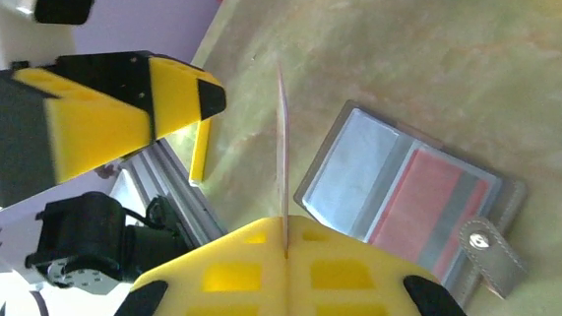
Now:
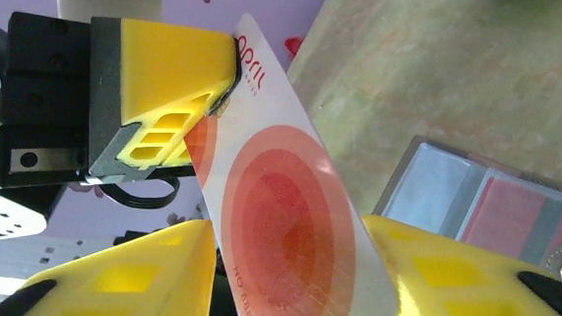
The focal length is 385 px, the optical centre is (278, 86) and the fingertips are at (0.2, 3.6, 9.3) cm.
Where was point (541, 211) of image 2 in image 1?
[457, 183]
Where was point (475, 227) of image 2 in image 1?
[400, 195]
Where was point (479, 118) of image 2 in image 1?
[408, 87]
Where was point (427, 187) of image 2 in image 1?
[359, 152]
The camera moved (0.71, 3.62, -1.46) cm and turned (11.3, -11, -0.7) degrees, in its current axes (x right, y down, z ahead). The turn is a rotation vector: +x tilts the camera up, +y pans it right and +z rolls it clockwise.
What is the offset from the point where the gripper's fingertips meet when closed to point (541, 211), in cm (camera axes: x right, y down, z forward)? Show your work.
Match in image 1: (457, 183)
Lens distortion: small
With the camera's turn undone = (457, 183) rotated by (-11.3, 11, 0.7) degrees = (575, 291)
Disparity in y = 291 - 211 = 80 px
Pixels from centre = 291 - 86 = 205 px
Depth = (focal length * move down - pixels from centre * move ahead) / disparity = (385 * 3.62 - 205 * (-1.46)) / 80 = (1393.7 - (-299.3)) / 80 = 1693 / 80 = 21.2 cm
Right of the camera: about 14.8 cm
Down from the camera: about 6.9 cm
Offset = (right, down, depth) - fingertips = (14.8, 6.9, 21.2) - (0.2, 3.6, 9.3) = (14.6, 3.3, 11.9) cm
Between the fingers? no
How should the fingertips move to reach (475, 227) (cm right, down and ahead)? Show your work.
Match in image 1: (400, 195)
Lens distortion: small
With the camera's turn undone = (400, 195) rotated by (-11.3, 11, 0.7) degrees = (501, 300)
Disparity in y = 300 - 227 = 73 px
Pixels from centre = 300 - 86 = 214 px
Depth = (focal length * move down - pixels from centre * move ahead) / disparity = (385 * 3.62 - 214 * (-1.46)) / 73 = (1393.7 - (-312.44)) / 73 = 1706.14 / 73 = 23.4 cm
Right of the camera: about 12.2 cm
Down from the camera: about 8.7 cm
Offset = (right, down, depth) - fingertips = (12.2, 8.7, 23.4) - (0.2, 3.6, 9.3) = (12.0, 5.1, 14.1) cm
Between the fingers? no
